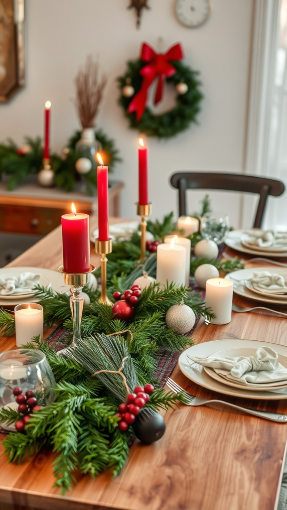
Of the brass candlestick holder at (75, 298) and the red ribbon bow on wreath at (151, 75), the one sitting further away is the red ribbon bow on wreath.
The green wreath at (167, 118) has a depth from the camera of 3.84 m.
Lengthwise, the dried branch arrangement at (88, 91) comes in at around 0.36 m.
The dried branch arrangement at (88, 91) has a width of 0.14 m.
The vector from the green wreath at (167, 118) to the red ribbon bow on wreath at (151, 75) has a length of 0.22 m.
